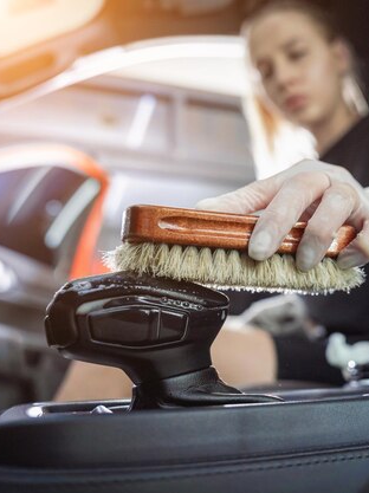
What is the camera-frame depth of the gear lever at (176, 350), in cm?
41.9
